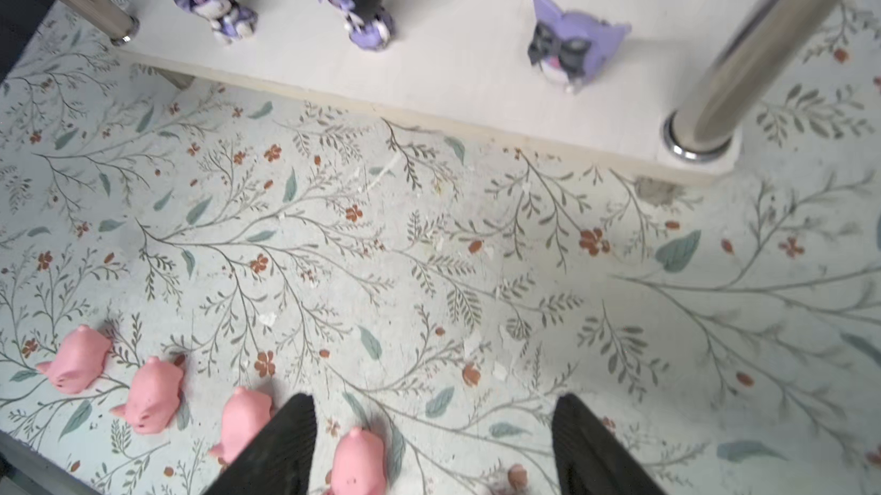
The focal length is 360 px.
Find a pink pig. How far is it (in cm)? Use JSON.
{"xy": [73, 370], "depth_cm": 28.1}
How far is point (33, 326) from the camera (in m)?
0.332
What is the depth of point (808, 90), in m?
0.240
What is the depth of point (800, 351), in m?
0.198
